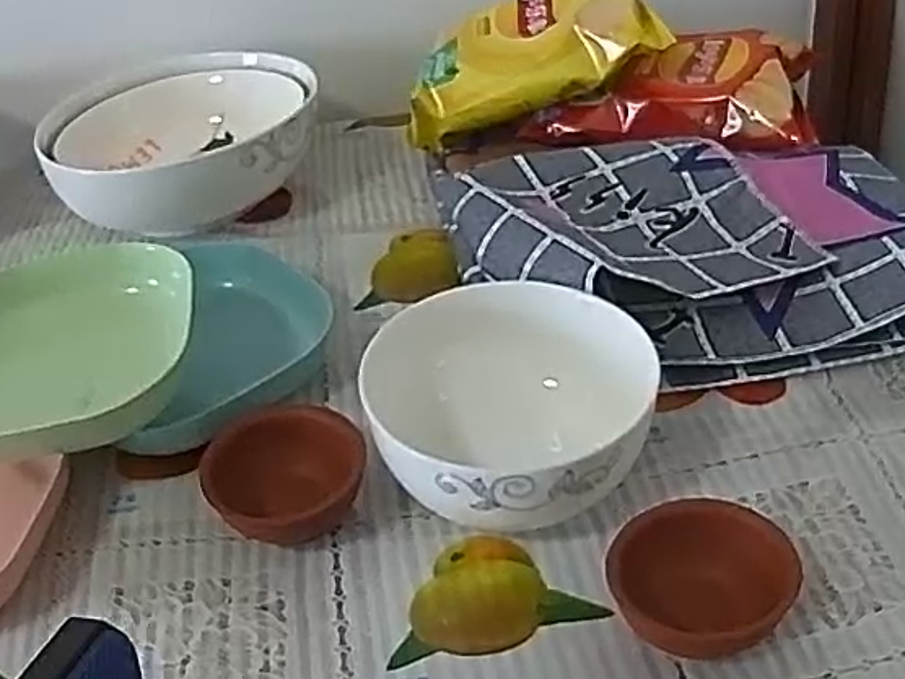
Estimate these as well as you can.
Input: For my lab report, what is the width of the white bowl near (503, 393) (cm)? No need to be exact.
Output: 12 centimeters
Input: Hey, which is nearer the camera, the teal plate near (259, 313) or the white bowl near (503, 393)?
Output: the white bowl
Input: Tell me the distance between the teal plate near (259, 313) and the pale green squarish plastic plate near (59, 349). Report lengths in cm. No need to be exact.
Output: 11 centimeters
